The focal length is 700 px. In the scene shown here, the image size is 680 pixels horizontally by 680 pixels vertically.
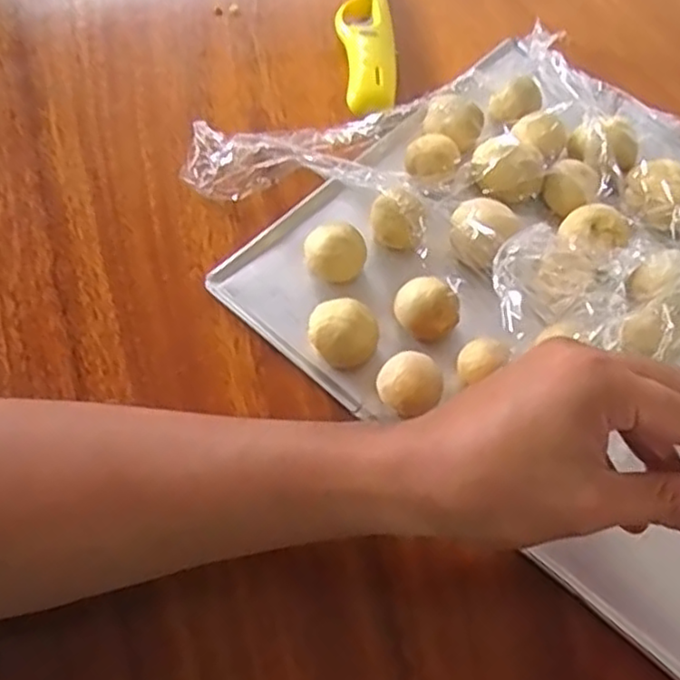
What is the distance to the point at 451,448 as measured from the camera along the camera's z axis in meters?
0.274

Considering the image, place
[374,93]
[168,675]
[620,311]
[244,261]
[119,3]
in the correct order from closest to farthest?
[168,675] < [620,311] < [244,261] < [374,93] < [119,3]

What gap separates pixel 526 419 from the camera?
0.880 ft

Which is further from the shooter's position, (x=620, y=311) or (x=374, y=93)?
(x=374, y=93)

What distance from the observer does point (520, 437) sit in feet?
0.873

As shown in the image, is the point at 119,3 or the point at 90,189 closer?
the point at 90,189

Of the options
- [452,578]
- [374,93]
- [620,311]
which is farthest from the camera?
[374,93]

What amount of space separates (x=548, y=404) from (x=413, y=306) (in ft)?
0.447

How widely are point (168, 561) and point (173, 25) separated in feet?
1.349

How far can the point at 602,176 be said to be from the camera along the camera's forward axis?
0.436 meters

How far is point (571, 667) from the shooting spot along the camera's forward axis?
1.062ft

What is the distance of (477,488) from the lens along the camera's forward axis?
0.267m

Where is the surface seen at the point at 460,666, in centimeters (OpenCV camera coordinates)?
(5.5, 15.1, 32.3)

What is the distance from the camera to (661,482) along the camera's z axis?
0.277 m

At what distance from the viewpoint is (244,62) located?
20.42 inches

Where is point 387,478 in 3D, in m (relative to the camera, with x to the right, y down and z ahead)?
(0.019, 0.054, 0.275)

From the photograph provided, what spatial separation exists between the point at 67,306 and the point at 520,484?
0.891ft

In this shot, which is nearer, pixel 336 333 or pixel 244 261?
pixel 336 333

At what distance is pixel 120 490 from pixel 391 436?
11.0 centimetres

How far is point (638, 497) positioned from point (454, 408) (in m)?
0.079

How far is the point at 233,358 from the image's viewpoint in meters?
0.391

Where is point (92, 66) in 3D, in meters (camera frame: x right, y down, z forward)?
(-0.178, -0.197, 0.503)

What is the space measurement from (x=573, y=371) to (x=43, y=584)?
0.753ft
